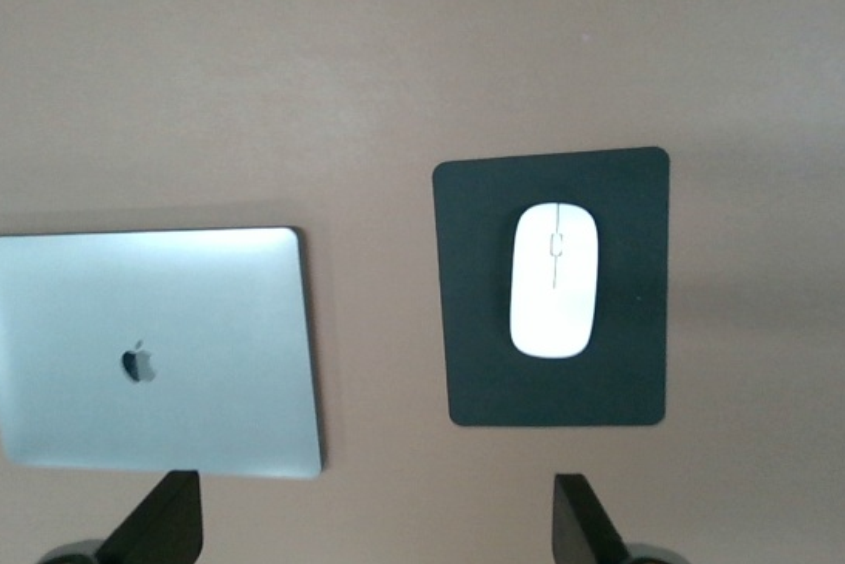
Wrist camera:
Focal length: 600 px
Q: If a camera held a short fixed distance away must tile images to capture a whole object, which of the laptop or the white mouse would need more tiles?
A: the laptop
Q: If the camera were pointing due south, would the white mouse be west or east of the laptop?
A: west
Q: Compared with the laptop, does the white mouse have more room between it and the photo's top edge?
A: no
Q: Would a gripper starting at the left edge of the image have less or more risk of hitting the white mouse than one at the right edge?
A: less
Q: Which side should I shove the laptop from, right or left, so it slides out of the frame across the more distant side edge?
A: left
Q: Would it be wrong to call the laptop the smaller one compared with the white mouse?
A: yes
